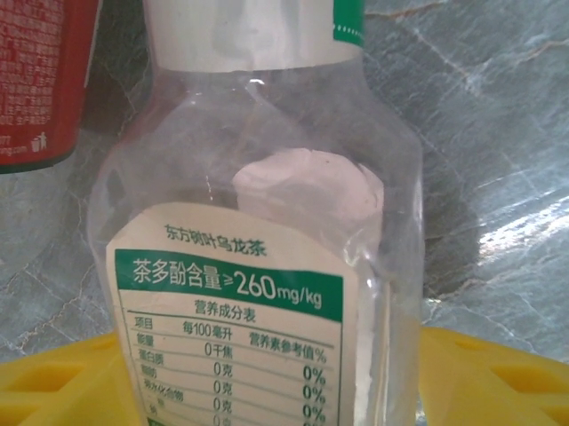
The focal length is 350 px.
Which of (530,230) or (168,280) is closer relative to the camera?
(168,280)

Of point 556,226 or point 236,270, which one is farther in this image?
point 556,226

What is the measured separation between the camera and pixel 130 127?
0.108 m

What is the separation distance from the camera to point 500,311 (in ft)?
0.333

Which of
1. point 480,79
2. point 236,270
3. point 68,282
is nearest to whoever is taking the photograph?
point 236,270

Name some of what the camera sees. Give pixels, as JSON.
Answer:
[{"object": "clear tea bottle", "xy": [258, 177]}]

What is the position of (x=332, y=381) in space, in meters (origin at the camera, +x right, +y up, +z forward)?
(0.009, -0.029, 0.059)

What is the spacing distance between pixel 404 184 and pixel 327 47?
0.132 ft

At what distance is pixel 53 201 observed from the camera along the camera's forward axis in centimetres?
12.5

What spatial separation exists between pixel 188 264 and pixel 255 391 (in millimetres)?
25

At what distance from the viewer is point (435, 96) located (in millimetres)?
87

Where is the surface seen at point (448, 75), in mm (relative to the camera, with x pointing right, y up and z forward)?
(41, 34, 85)

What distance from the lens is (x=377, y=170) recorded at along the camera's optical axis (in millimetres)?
93

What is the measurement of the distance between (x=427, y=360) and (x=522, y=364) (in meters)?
0.021

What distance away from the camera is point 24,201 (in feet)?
0.420

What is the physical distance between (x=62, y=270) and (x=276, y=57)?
11.5cm

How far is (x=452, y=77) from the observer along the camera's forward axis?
8.5cm

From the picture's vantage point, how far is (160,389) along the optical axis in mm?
66
